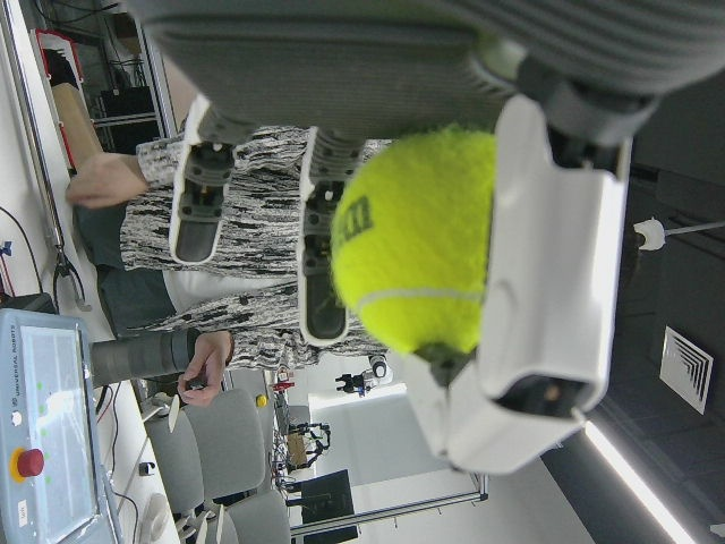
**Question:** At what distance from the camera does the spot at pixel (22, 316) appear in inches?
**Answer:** About 26.1 inches.

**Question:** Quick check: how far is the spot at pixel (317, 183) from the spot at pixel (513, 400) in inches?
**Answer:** About 5.3 inches.

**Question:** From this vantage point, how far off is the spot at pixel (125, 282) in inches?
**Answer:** About 44.1 inches.

